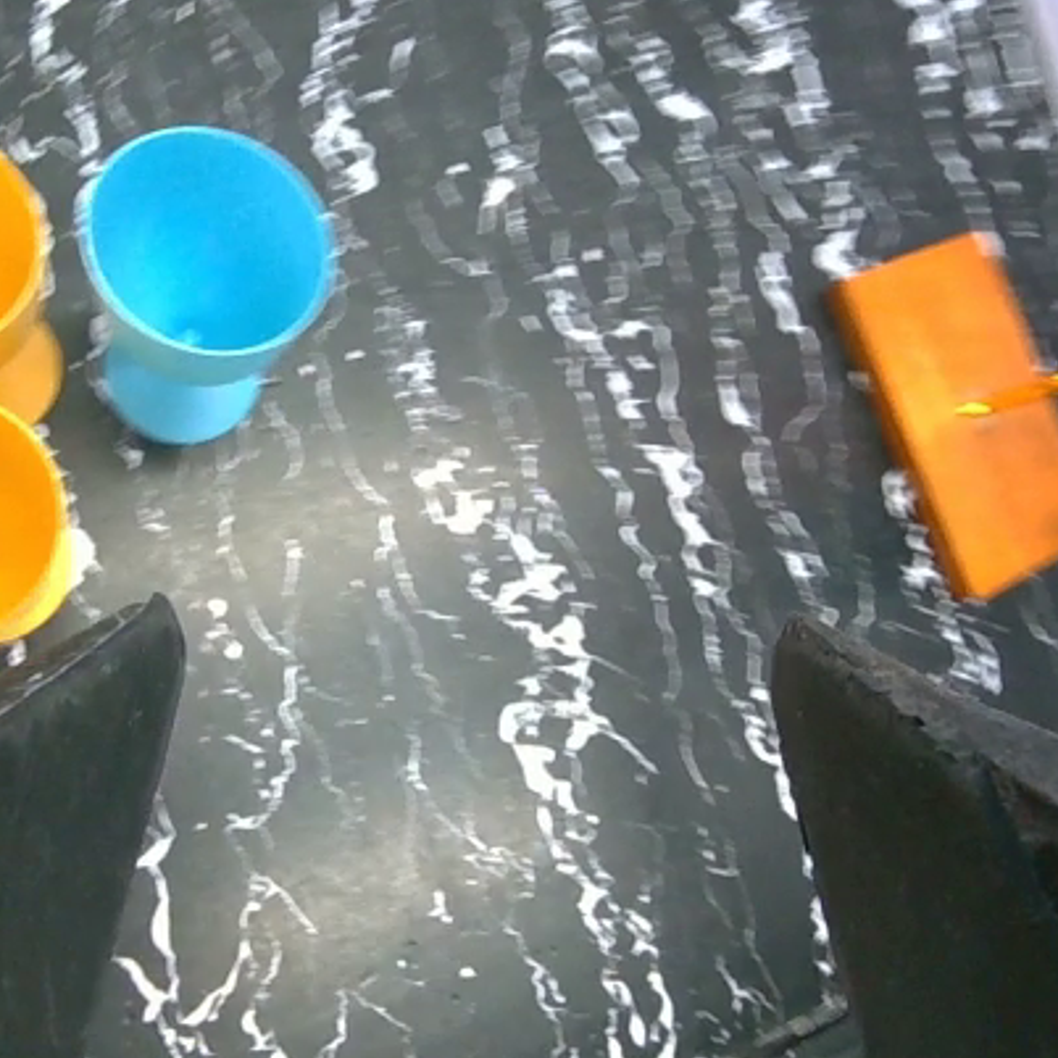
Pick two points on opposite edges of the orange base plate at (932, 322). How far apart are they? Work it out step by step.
Physical size ~ 20.9 cm
Opposite edges: (905, 258), (1035, 569)
Apparent size = sqrt((1035 - 905)**2 + (569 - 258)**2) = 337 px
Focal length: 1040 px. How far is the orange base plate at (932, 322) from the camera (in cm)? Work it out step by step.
Distance = focal length * physical size / apparent size = 1040 * 20.9 / 337 = 64.5 cm
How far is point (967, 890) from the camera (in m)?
0.089
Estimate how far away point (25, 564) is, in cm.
37.0
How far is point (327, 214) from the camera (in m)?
0.542
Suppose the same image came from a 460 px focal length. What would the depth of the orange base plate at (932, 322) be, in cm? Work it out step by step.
Distance = focal length * physical size / apparent size = 460 * 20.9 / 337 = 28.5 cm
